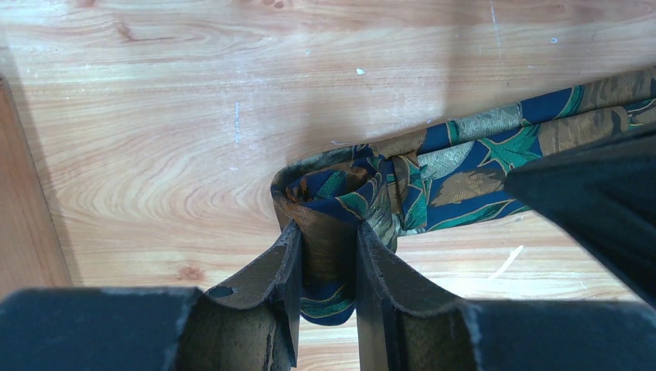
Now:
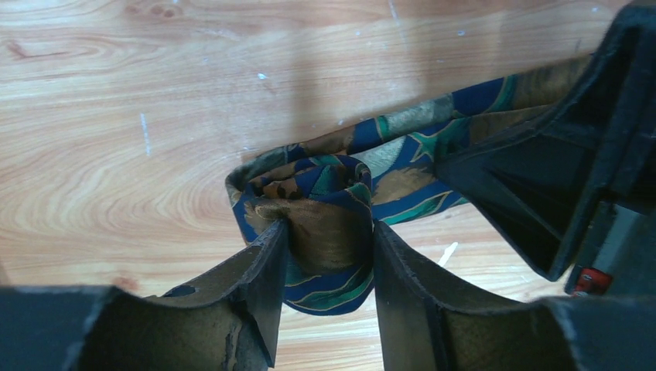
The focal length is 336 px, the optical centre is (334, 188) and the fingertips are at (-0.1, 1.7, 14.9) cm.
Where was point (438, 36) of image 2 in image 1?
[532, 42]
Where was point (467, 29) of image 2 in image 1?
[561, 37]
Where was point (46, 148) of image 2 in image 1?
[136, 132]
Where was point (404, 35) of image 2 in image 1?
[501, 40]
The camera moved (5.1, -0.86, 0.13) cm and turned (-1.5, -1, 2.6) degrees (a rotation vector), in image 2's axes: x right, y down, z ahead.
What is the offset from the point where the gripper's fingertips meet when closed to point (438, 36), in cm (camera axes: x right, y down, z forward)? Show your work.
Match in image 1: (532, 42)
Lens distortion: small
Corrected for the turn = (532, 42) rotated by (1.5, 1, -2.6) degrees = (535, 21)
Disparity in x = 535 - 438 = 97 px
Pixels from centre = 535 - 334 = 201 px
Depth = (focal length * move right - pixels from centre * move ahead) / disparity = (336 * 5.1 - 201 * 0.13) / 97 = (1713.6 - 26.13) / 97 = 1687.47 / 97 = 17.4 cm
Right of the camera = (x - centre x) * depth / focal length = (438 - 334) * 17.4 / 336 = 5.4 cm
Down from the camera = (y - centre y) * depth / focal length = (36 - 188) * 17.4 / 336 = -7.9 cm
From the fingertips = (right, down, depth) - fingertips = (5.4, -7.9, 17.4) - (-0.1, 1.7, 14.9) = (5.5, -9.6, 2.5) cm
Between the fingers? no
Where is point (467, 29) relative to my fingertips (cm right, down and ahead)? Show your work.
Match in image 1: (561, 37)
Lens distortion: small
Corrected for the turn = (561, 37) rotated by (1.5, 1, -2.6) degrees = (565, 14)
Disparity in x = 565 - 467 = 98 px
Pixels from centre = 565 - 334 = 231 px
Depth = (focal length * move right - pixels from centre * move ahead) / disparity = (336 * 5.1 - 231 * 0.13) / 98 = (1713.6 - 30.03) / 98 = 1683.57 / 98 = 17.2 cm
Right of the camera: about 6.9 cm
Down from the camera: about -8.2 cm
From the fingertips = (right, down, depth) - fingertips = (6.9, -8.2, 17.2) - (-0.1, 1.7, 14.9) = (7.0, -9.9, 2.3) cm
Between the fingers? no
